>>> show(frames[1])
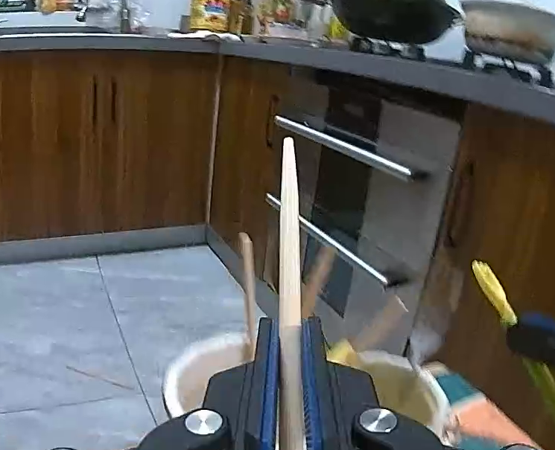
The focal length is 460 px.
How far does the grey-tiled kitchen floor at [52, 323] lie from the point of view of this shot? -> Roughly 1.21 metres
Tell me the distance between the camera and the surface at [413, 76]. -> Roughly 0.74 metres
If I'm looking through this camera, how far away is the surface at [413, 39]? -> Roughly 1.13 metres
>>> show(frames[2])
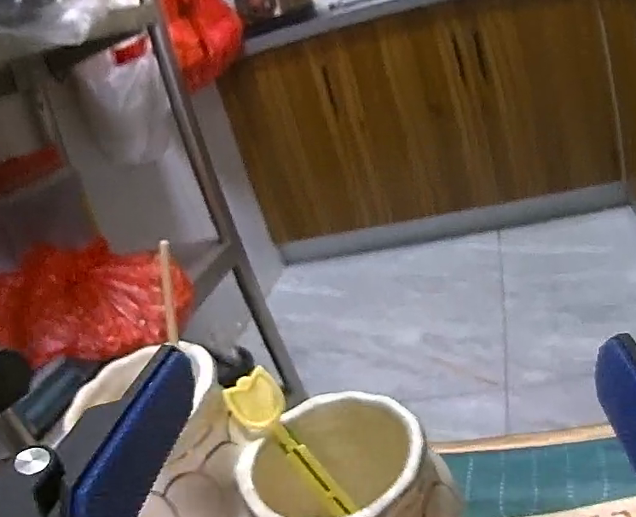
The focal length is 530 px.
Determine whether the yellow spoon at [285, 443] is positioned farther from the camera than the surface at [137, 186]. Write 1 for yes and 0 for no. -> 0
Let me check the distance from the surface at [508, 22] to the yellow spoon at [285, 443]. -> Roughly 1.41 metres
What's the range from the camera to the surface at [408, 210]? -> Roughly 1.67 metres
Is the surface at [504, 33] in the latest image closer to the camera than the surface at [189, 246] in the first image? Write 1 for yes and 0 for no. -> 1
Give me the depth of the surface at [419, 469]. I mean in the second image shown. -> Roughly 0.19 metres
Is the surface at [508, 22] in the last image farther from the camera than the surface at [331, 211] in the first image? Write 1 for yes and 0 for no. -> 1
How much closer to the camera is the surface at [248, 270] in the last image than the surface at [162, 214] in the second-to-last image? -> 0.69 metres
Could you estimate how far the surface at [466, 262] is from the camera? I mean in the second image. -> Roughly 1.52 metres
